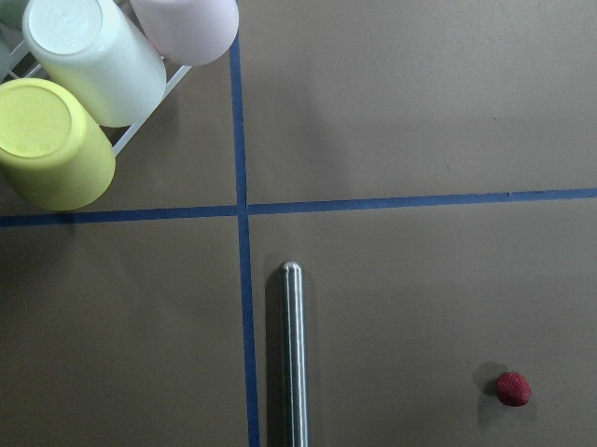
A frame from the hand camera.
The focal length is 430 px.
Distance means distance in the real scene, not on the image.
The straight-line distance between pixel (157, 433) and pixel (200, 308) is 0.115 m.
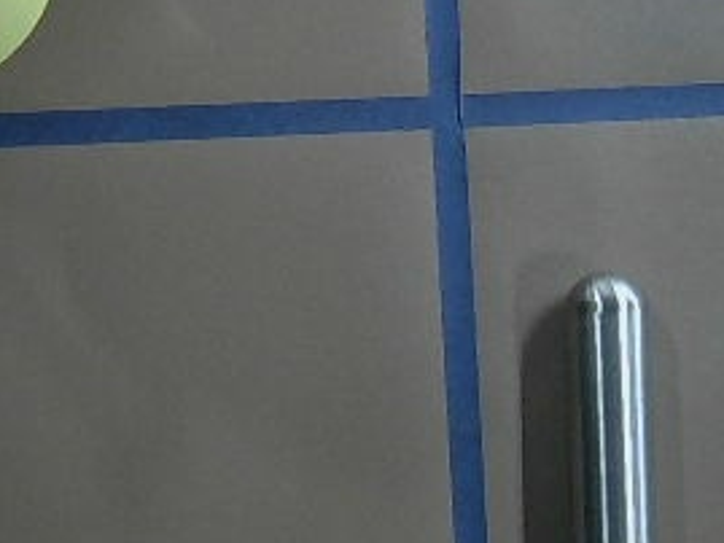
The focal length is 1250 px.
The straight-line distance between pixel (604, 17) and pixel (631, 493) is 0.139 m.
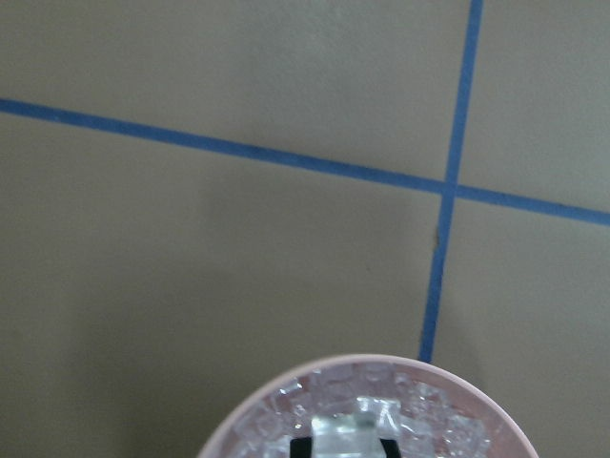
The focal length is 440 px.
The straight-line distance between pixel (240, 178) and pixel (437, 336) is 0.187 m.
